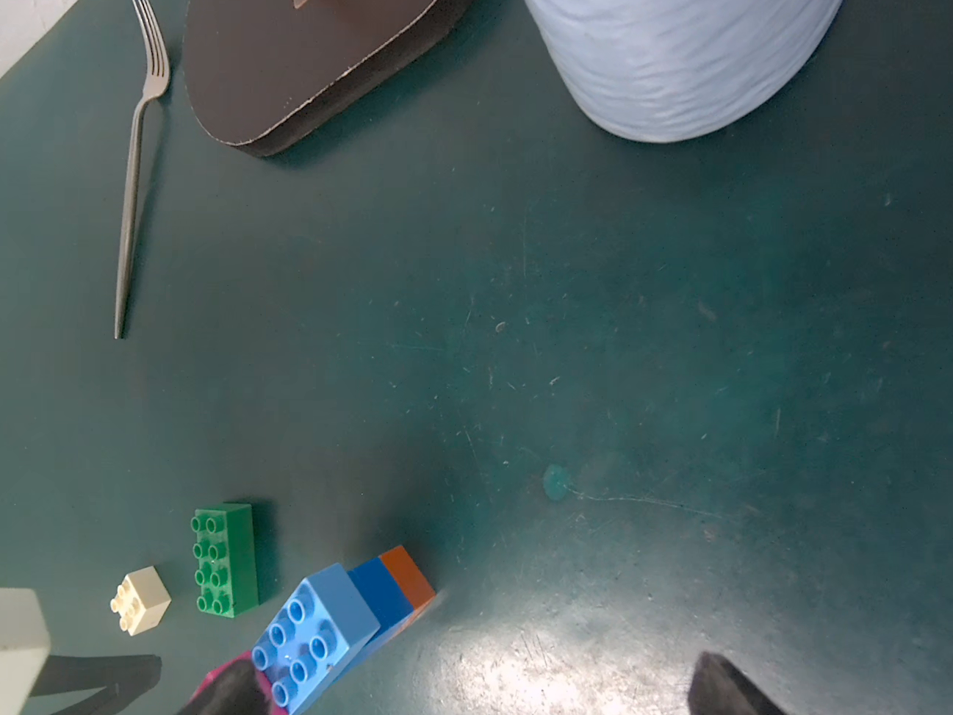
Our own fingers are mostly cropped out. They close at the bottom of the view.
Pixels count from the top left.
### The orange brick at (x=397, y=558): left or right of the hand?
left

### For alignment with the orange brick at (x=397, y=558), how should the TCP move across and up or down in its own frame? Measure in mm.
left by 36 mm and down by 94 mm

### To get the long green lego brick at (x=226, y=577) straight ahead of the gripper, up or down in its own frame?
down

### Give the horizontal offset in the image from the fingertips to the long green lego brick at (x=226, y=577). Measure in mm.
left by 156 mm

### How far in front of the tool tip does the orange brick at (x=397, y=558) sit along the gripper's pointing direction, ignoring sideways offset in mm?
138 mm

